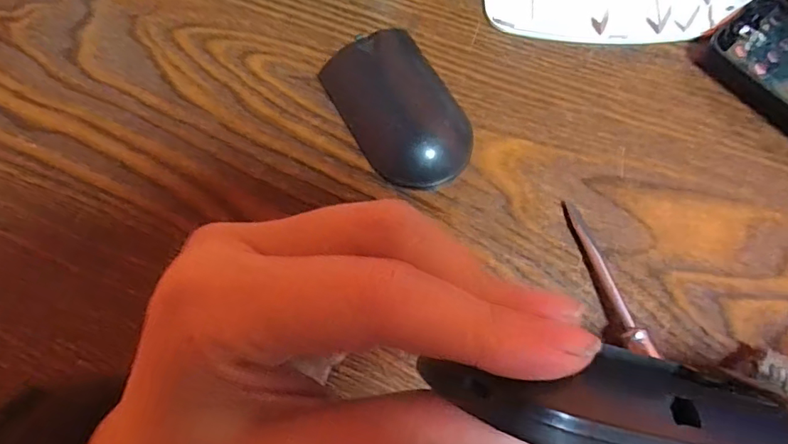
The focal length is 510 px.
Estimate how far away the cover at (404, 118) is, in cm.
22.9
